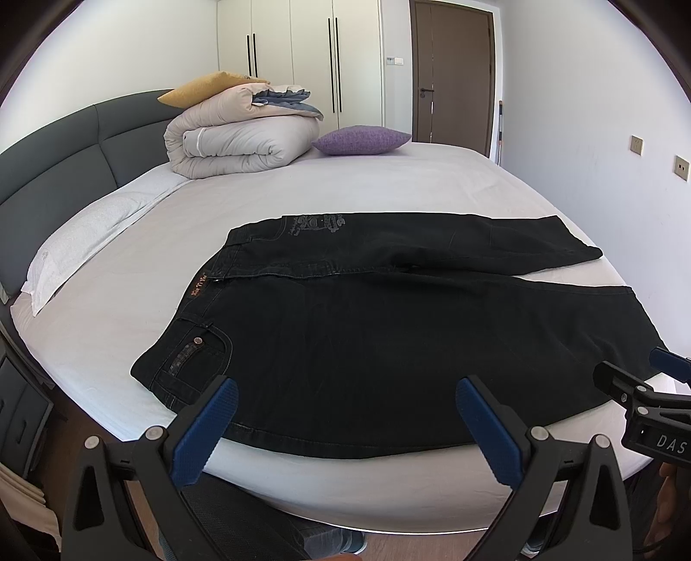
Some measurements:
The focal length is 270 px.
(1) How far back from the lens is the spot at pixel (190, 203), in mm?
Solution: 703 mm
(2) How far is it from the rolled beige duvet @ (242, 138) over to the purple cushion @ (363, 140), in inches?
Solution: 18.6 in
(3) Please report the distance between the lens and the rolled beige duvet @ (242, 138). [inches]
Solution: 31.8 in
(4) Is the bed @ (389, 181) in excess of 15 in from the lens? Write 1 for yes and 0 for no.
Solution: 1
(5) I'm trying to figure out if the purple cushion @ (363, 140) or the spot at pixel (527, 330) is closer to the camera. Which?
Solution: The spot at pixel (527, 330)
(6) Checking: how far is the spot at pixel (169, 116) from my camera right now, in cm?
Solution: 111.8 cm
